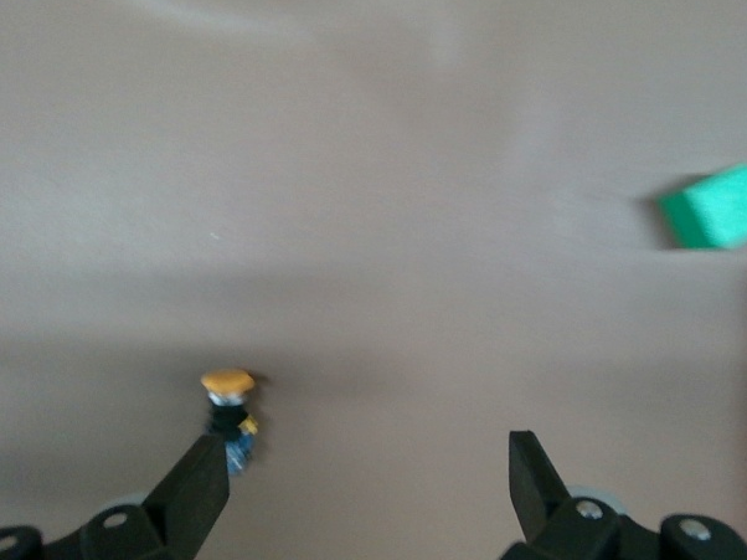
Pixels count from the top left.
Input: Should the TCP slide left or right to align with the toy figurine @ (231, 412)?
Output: Left.
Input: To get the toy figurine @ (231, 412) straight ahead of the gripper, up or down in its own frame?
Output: Down.
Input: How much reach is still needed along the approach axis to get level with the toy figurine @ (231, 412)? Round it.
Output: Approx. 23 centimetres.
